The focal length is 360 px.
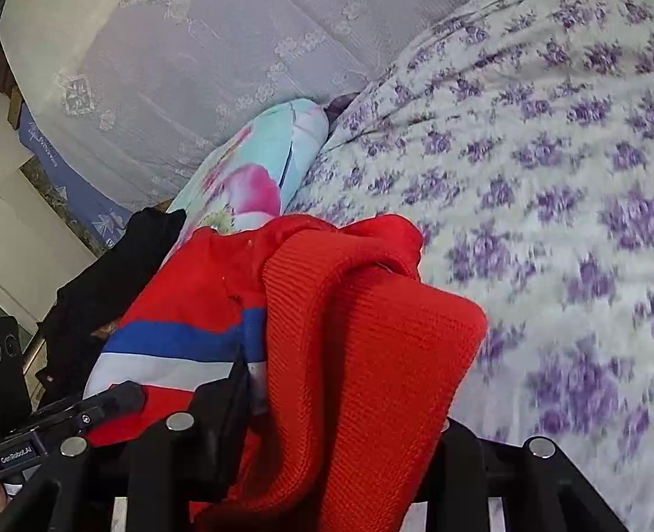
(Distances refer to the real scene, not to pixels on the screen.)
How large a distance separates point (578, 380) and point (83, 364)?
0.93 meters

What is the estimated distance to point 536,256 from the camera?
287 mm

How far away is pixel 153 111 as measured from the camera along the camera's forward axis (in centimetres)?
84.4

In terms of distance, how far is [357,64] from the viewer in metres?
0.63

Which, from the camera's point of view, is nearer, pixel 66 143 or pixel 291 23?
pixel 291 23

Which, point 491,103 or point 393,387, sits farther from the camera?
point 491,103

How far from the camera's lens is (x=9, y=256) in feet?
4.13

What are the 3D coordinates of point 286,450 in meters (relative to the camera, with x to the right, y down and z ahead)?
(-0.009, 0.045, 0.080)

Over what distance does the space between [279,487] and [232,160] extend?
0.70 m

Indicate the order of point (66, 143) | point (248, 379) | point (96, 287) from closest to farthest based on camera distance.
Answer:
point (248, 379) → point (96, 287) → point (66, 143)

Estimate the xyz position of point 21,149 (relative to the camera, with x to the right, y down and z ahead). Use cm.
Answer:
(-153.0, -58.9, 127.4)

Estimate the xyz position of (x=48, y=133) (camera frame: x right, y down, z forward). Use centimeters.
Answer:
(-99.3, -47.7, 95.5)

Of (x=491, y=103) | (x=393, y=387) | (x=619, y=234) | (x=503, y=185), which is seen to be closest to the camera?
(x=393, y=387)

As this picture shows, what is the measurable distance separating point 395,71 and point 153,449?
637 mm

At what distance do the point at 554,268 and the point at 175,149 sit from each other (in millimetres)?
982

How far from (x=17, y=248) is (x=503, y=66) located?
6.523 feet

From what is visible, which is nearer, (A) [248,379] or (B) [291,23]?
(A) [248,379]

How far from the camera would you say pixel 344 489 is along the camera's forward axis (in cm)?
7.0

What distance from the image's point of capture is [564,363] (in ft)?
0.70

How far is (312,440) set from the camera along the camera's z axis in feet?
0.25

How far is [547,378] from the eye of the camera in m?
0.22

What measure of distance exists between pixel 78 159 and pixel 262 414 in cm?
135.6

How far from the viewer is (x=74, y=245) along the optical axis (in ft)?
5.14
